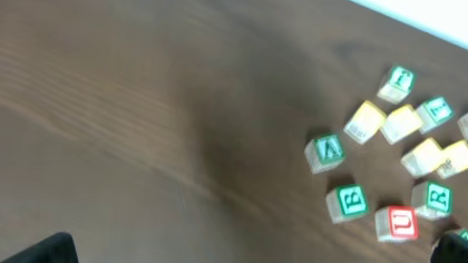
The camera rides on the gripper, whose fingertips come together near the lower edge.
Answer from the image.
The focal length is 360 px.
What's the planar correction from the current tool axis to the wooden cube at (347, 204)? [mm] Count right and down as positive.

+97, +162

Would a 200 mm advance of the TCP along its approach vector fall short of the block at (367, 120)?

Yes.

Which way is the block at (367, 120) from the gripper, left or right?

right

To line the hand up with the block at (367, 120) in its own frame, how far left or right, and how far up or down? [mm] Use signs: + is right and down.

+131, +104

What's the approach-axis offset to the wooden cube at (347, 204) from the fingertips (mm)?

227

